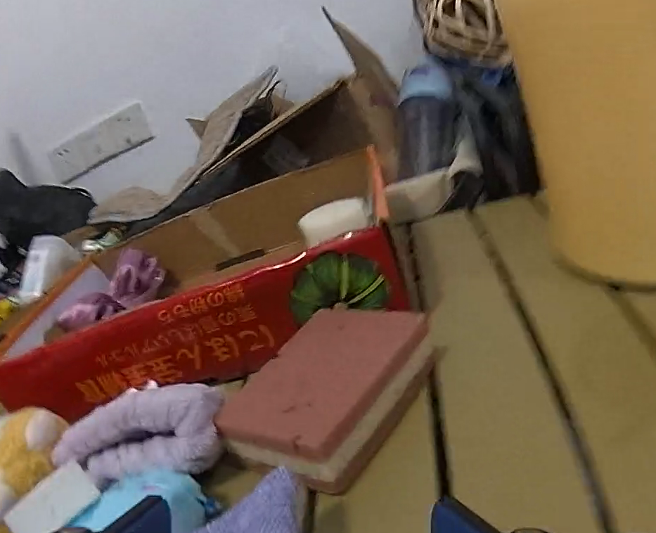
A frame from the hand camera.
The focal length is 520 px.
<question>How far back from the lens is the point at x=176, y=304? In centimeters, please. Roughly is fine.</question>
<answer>30 cm</answer>
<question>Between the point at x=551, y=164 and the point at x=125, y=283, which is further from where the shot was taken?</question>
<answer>The point at x=125, y=283</answer>
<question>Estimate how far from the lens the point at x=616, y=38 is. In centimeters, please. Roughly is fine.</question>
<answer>22 cm</answer>
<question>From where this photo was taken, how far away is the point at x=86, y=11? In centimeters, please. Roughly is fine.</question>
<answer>93 cm</answer>
